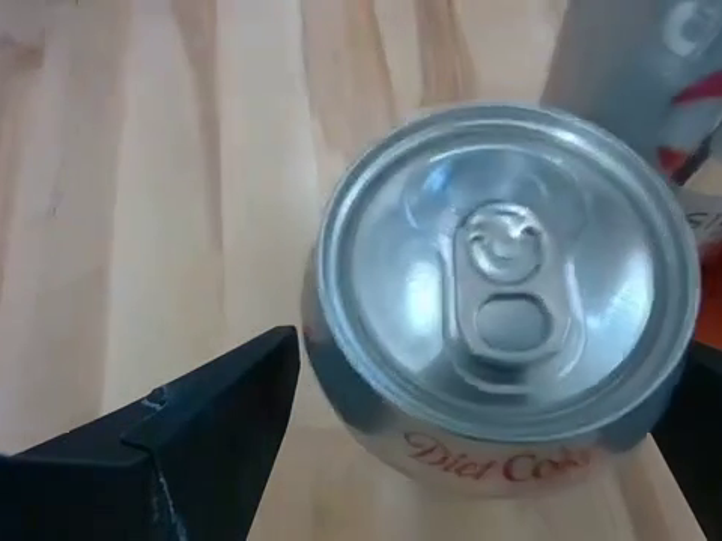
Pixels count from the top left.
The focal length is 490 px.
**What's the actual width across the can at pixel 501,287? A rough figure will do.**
Probably around 6 centimeters.

